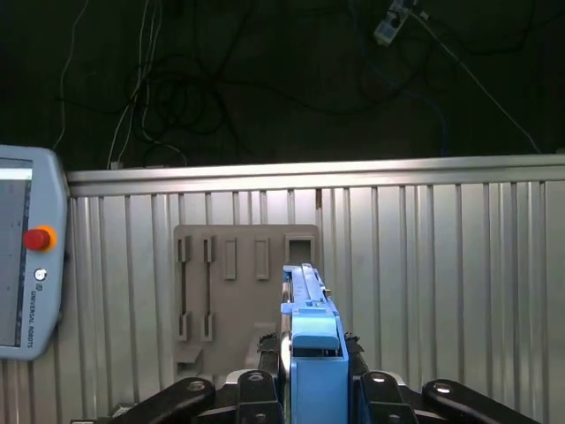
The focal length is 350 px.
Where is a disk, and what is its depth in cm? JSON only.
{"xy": [305, 291], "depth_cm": 18.7}
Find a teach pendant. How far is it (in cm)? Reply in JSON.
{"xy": [26, 256], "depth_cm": 47.4}
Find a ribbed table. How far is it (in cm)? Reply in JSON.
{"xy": [442, 265], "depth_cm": 49.8}
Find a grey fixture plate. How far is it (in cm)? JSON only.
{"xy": [231, 301], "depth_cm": 49.8}
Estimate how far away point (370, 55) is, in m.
1.308
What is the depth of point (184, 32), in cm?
133.1
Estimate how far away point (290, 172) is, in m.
0.501
